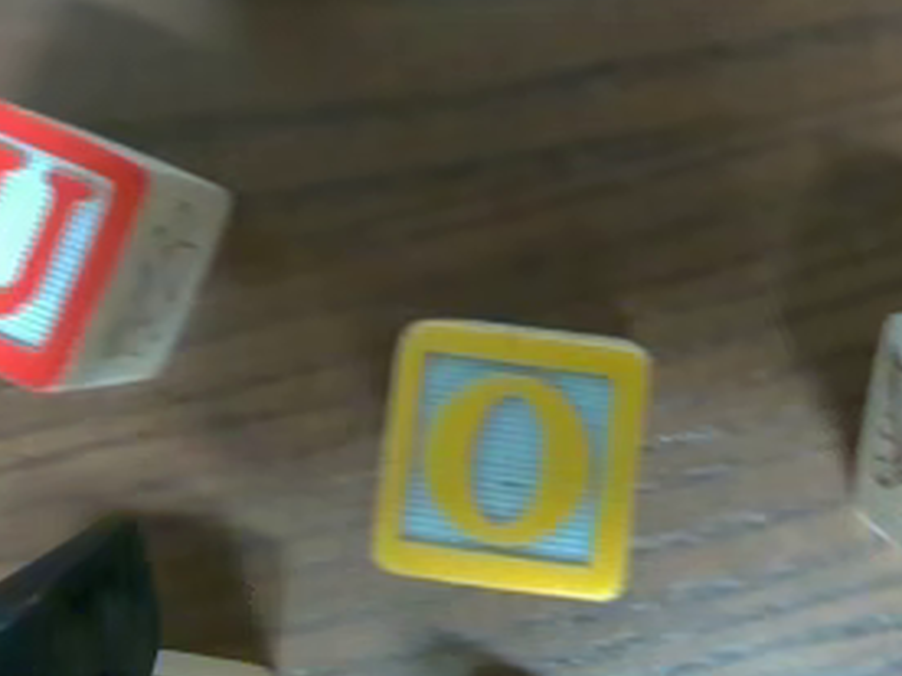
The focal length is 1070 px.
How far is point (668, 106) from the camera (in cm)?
15.9
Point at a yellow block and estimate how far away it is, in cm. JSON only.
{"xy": [514, 403], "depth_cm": 12.5}
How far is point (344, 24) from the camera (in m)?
0.161
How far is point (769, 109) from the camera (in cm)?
15.9
